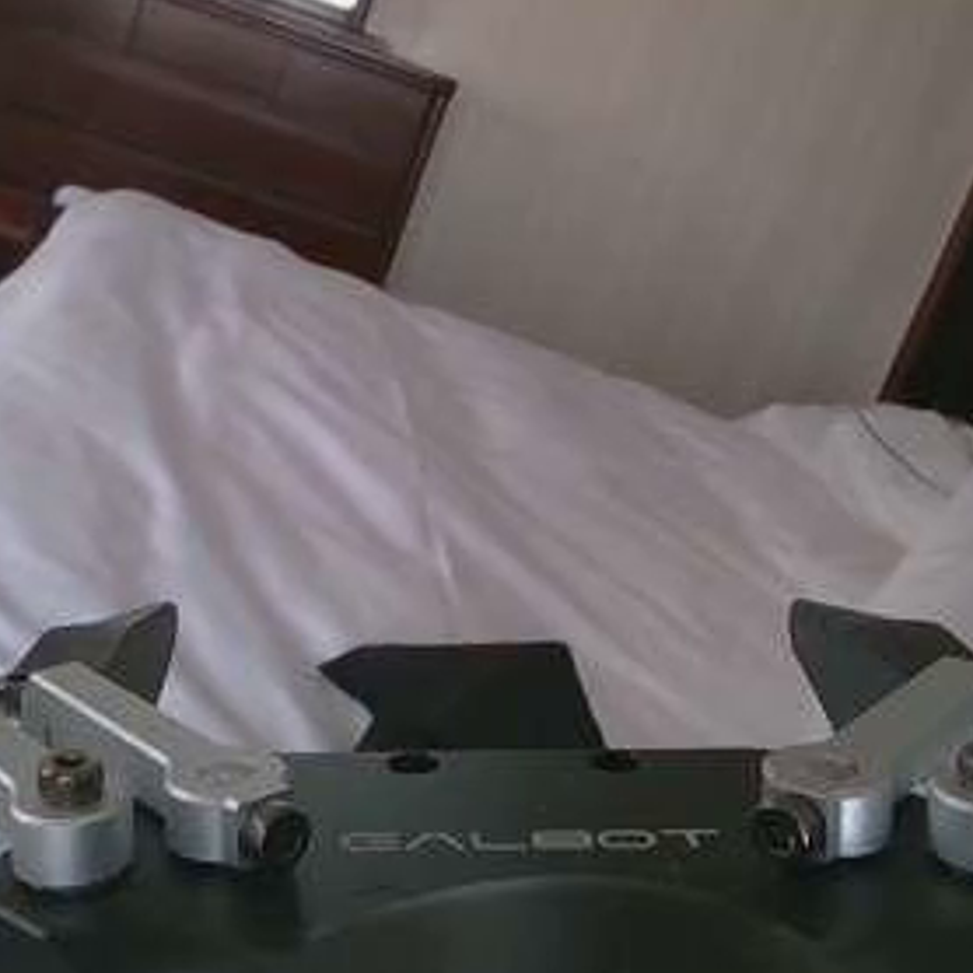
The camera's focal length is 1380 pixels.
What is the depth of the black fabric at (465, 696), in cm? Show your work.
Physical size ≈ 12.3 cm
Edge pixels: (355, 698), (583, 694)
Apparent size = √((583 - 355)² + (698 - 694)²) = 228 px
Depth = focal length × physical size / apparent size = 1380 × 12.3 / 228 = 74.4 cm
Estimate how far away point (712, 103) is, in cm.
380.7
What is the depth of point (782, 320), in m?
3.961
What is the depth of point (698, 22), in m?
3.754
